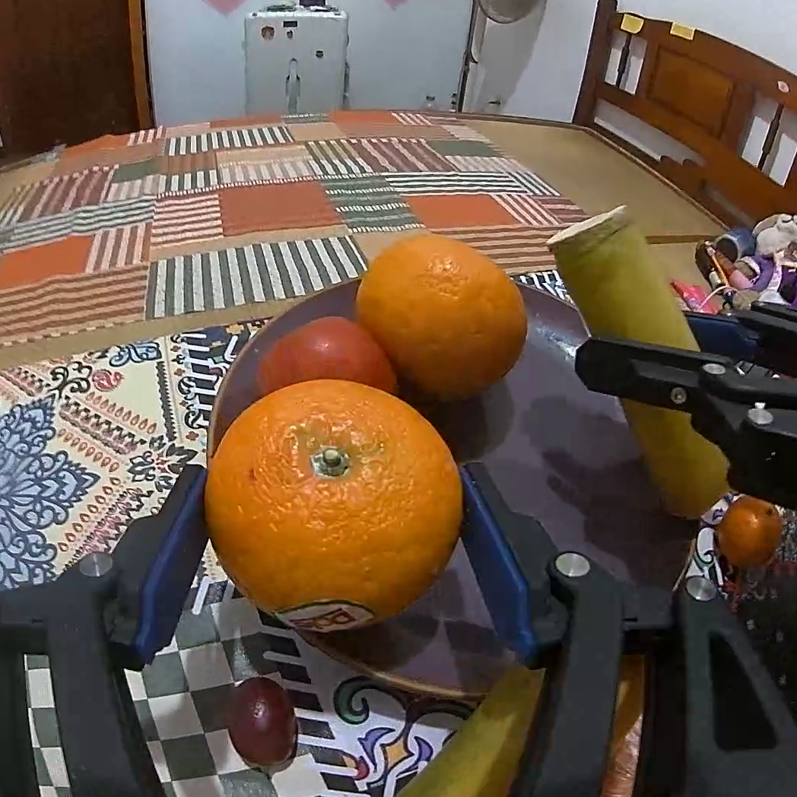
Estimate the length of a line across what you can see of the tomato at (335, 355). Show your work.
Actual size ≈ 4.3 cm
Opposite edges: (260, 357), (386, 355)
Apparent size = √((386 - 260)² + (357 - 355)²) = 126 px
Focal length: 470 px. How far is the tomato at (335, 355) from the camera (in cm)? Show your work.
Depth = focal length × actual size / apparent size = 470 × 4.3 / 126 = 16.0 cm
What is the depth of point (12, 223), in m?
0.70
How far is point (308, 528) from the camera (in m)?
0.08
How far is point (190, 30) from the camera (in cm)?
149.6
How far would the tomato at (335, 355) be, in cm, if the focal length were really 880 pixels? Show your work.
Depth = focal length × actual size / apparent size = 880 × 4.3 / 126 = 30.0 cm
